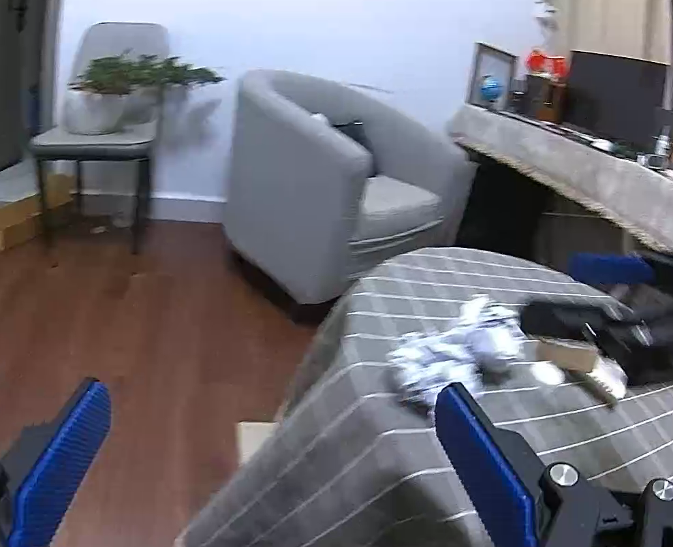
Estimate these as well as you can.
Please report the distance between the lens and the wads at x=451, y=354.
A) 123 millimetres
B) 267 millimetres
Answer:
B) 267 millimetres
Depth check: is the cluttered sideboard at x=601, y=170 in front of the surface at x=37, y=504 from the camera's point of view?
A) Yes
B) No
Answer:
B) No
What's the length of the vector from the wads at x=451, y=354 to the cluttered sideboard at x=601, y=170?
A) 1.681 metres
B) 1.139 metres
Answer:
B) 1.139 metres
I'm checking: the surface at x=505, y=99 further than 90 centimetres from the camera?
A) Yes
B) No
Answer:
A) Yes
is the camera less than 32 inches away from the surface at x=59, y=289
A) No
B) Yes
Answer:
A) No
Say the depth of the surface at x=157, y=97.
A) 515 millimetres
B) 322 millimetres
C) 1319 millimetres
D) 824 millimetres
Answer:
C) 1319 millimetres
